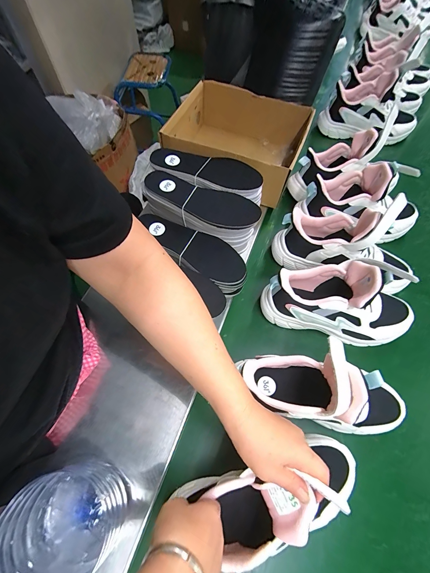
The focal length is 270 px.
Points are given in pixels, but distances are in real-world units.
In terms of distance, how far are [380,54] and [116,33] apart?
4.351 ft

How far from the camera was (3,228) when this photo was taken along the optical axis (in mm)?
155

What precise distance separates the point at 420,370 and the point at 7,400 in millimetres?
553

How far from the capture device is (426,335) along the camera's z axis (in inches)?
18.55

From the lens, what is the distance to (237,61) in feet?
3.006

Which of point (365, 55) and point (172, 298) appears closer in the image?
point (172, 298)

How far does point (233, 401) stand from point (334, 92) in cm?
75.8

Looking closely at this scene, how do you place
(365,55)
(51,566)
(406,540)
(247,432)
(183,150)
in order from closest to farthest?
(247,432) < (51,566) < (406,540) < (183,150) < (365,55)

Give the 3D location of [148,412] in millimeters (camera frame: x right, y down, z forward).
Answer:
(-92, 175, 371)

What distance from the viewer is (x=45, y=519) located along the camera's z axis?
12.24 inches

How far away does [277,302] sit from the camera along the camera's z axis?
16.82 inches

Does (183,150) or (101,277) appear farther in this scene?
(183,150)

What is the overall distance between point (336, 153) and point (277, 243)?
245mm

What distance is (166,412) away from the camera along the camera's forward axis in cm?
37.4

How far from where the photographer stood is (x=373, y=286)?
1.189ft

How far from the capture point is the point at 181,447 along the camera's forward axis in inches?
18.83

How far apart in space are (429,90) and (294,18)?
51.7 centimetres

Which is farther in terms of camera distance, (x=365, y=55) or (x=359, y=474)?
(x=365, y=55)

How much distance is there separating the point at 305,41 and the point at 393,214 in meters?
0.392

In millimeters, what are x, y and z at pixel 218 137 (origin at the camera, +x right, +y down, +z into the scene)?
(9, -380, 679)

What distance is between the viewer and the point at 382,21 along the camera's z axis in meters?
0.864

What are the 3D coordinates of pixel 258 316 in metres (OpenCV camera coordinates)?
(0.079, 0.054, 0.483)

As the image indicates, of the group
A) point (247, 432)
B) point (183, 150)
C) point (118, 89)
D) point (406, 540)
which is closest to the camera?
point (247, 432)
